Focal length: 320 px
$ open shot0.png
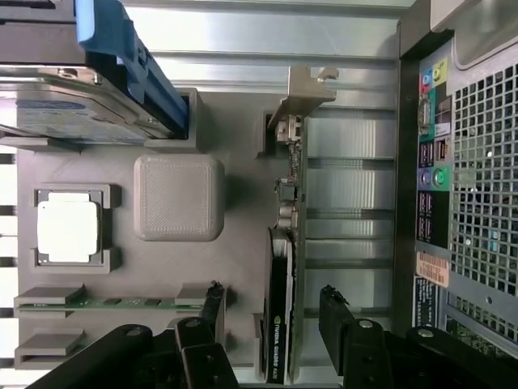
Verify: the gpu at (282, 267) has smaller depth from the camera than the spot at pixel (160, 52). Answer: Yes.
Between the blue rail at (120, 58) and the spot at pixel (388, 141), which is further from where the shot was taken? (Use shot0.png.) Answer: The spot at pixel (388, 141).
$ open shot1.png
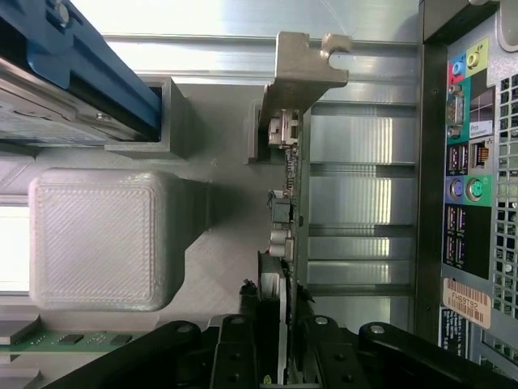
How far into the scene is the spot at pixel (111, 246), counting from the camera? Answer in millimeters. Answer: 61 mm.
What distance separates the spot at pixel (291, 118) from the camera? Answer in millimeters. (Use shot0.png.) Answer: 166 mm.
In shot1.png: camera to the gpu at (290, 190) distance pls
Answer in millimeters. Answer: 146 mm.
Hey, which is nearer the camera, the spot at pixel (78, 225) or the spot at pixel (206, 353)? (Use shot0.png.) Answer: The spot at pixel (206, 353).
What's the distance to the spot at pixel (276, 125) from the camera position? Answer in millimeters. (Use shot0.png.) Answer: 194 mm.
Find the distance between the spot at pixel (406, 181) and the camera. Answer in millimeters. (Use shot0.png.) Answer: 238 mm.
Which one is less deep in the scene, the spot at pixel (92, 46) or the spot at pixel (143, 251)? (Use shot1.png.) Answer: The spot at pixel (143, 251).
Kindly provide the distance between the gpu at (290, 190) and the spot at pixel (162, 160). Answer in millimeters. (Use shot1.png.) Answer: 94 mm.
